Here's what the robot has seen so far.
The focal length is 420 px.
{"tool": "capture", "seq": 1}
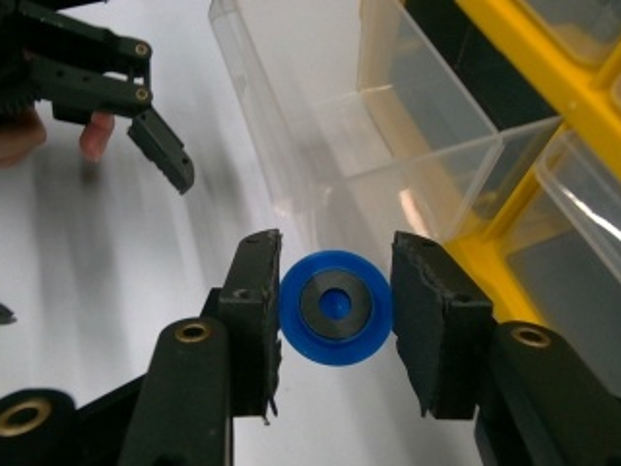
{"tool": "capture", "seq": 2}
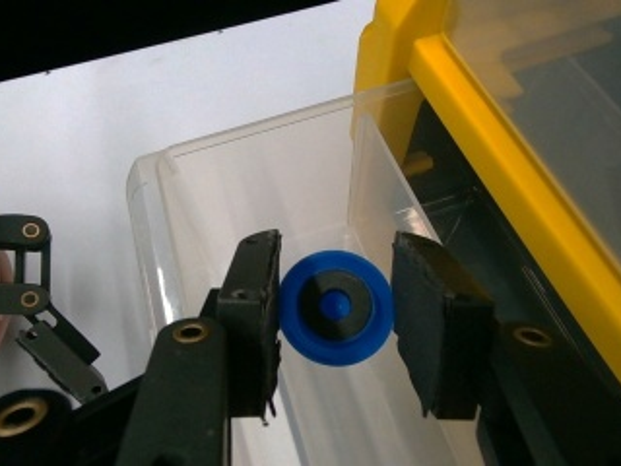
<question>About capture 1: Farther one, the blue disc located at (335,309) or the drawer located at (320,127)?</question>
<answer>drawer</answer>
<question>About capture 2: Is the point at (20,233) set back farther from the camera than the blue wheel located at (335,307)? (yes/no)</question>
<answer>yes</answer>
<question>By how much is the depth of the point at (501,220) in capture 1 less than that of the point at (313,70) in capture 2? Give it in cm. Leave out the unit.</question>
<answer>10.2</answer>
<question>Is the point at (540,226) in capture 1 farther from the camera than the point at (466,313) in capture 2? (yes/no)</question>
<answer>yes</answer>
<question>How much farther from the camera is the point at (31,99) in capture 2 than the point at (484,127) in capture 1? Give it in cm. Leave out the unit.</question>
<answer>12.0</answer>
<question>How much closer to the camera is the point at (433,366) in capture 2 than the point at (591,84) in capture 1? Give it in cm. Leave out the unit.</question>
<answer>5.9</answer>
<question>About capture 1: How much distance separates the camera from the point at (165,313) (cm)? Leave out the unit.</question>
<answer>22.2</answer>
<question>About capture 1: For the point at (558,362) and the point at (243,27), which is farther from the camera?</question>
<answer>point at (243,27)</answer>
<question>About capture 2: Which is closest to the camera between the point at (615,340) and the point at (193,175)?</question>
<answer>point at (615,340)</answer>
